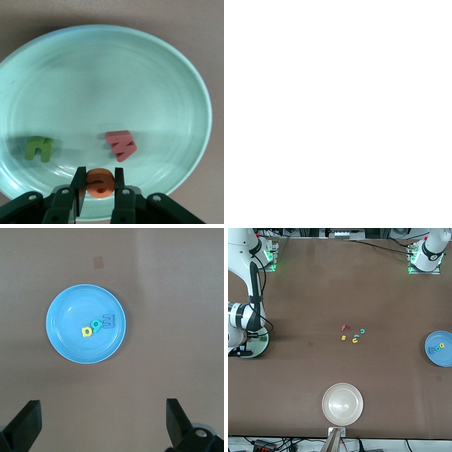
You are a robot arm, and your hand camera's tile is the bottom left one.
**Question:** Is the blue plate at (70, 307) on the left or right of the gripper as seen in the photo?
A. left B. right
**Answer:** A. left

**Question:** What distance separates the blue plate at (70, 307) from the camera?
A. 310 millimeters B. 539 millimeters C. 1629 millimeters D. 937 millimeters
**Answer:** B. 539 millimeters

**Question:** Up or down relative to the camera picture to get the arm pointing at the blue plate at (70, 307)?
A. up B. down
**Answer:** A. up

